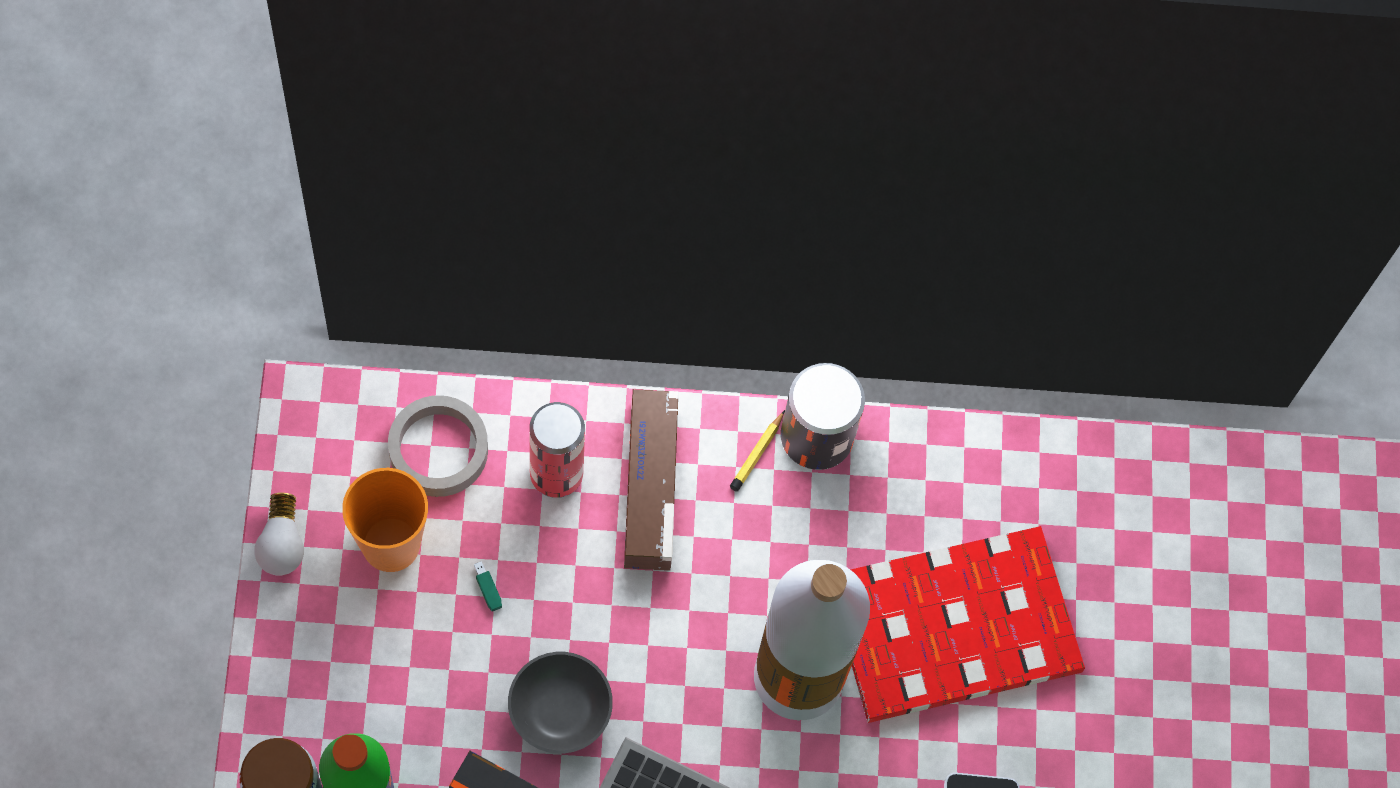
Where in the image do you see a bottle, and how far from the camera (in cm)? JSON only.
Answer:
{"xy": [810, 639], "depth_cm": 249.0}

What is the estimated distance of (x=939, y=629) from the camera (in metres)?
2.741

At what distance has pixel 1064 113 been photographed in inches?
112.44

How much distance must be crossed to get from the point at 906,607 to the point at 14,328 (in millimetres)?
1342

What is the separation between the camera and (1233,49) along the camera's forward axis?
8.901 ft

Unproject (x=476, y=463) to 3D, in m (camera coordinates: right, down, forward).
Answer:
(-0.220, 0.068, 2.769)

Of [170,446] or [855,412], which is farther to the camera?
[170,446]

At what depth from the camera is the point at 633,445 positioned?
276.6 cm

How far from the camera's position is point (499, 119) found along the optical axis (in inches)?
115.69

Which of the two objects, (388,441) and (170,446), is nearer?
(388,441)

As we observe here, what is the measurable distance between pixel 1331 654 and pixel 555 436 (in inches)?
31.31

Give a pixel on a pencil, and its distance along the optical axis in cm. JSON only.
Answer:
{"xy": [756, 453], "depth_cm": 280.4}

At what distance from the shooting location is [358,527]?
2.720m

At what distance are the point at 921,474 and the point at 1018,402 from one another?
0.764 meters

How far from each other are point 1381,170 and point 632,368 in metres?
1.021

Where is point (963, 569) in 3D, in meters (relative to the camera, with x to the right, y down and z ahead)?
(0.259, 0.172, 2.764)

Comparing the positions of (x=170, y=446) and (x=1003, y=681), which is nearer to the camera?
(x=1003, y=681)

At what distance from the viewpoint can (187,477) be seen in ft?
11.353

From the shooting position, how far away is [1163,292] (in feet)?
10.689
